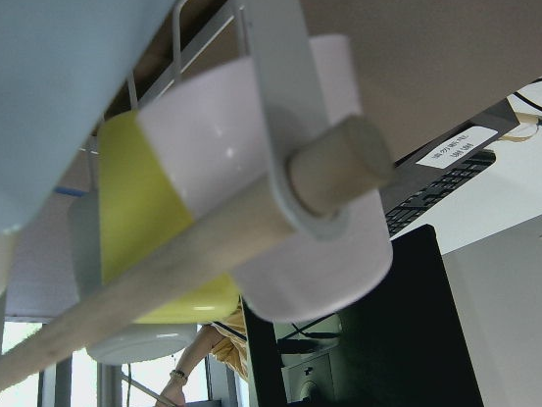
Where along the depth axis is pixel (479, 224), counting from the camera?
~94.8 centimetres
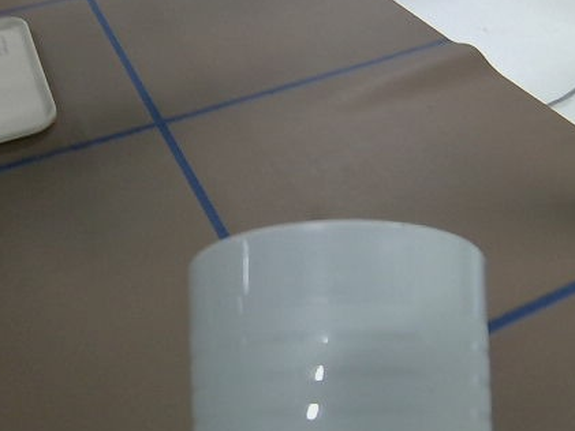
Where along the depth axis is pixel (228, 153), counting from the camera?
~66.9 centimetres
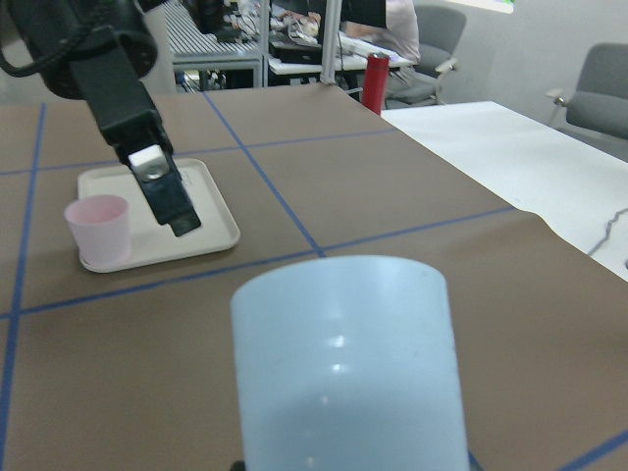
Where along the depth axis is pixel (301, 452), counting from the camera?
~12.6 centimetres
